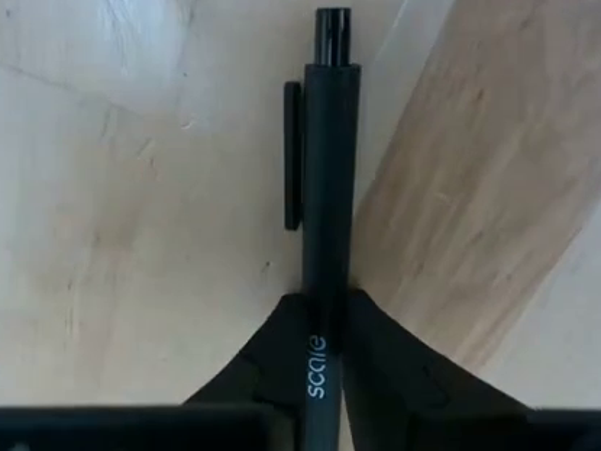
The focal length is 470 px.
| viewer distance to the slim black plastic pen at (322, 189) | 8.7 centimeters. |
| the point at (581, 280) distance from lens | 10.0 centimeters. |
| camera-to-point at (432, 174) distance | 9.1 centimeters. |
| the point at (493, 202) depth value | 9.3 centimeters. |
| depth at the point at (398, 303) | 10.3 centimeters. |
